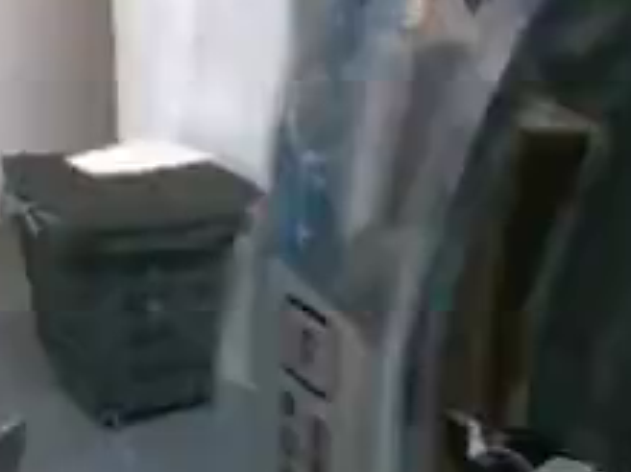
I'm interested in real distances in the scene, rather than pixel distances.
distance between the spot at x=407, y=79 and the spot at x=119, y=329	136.2 centimeters
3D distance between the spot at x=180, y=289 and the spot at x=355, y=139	134.0 centimeters
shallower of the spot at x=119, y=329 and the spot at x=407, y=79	The spot at x=407, y=79
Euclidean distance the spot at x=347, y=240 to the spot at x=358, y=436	4.9 centimeters
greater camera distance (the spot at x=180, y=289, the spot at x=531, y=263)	The spot at x=180, y=289
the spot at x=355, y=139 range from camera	23.4 centimeters
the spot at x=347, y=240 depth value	23.8 centimeters
